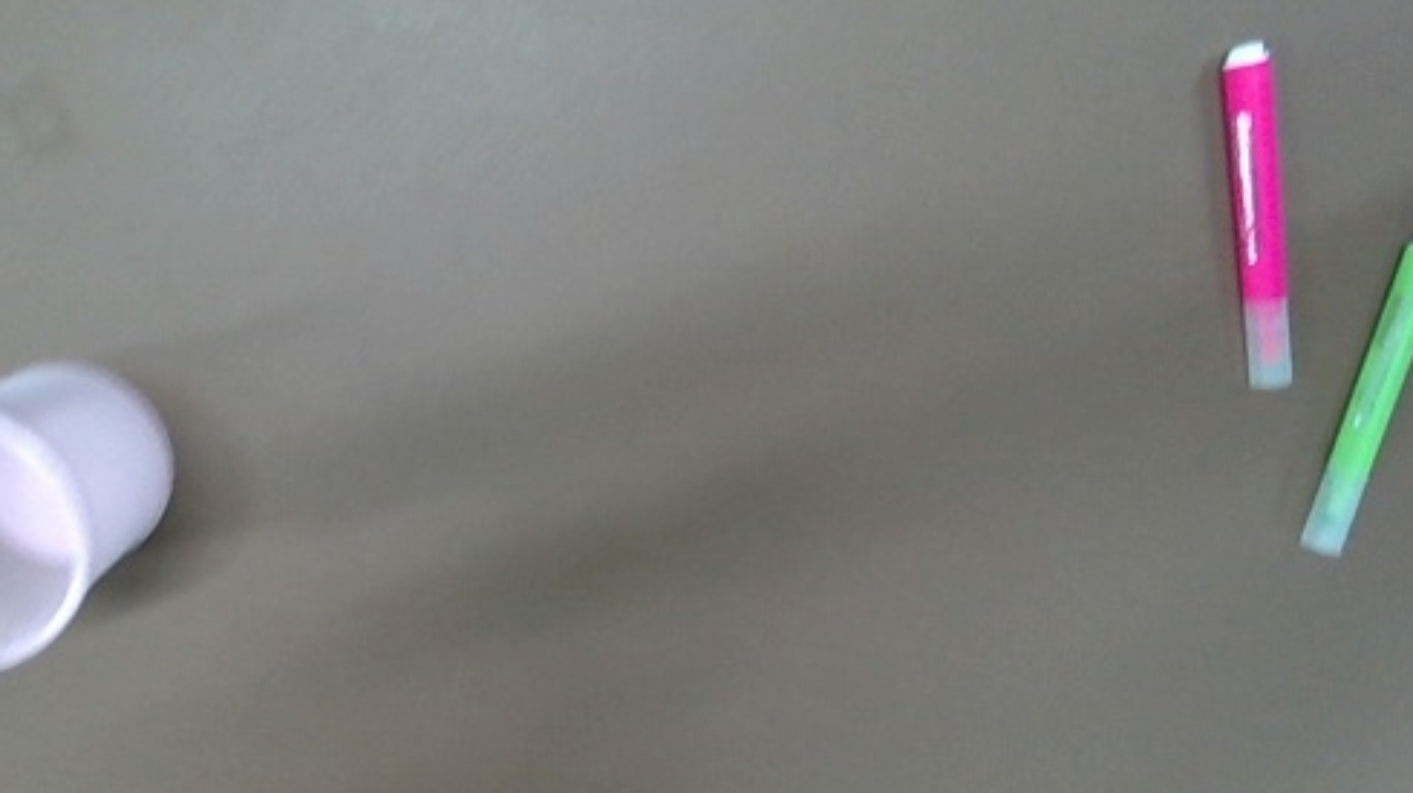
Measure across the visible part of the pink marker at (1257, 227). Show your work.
Actual size ≈ 13.4 cm
Edges: (1245, 45), (1269, 387)
Apparent size = √((1269 - 1245)² + (387 - 45)²) = 343 px
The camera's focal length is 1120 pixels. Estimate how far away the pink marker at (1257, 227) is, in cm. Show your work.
Distance = focal length · actual size / apparent size = 1120 · 13.4 / 343 = 43.8 cm
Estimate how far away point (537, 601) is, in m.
0.470
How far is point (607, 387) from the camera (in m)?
0.447
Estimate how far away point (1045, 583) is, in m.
0.475
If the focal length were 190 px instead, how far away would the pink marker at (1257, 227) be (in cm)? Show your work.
Distance = focal length · actual size / apparent size = 190 · 13.4 / 343 = 7.4 cm
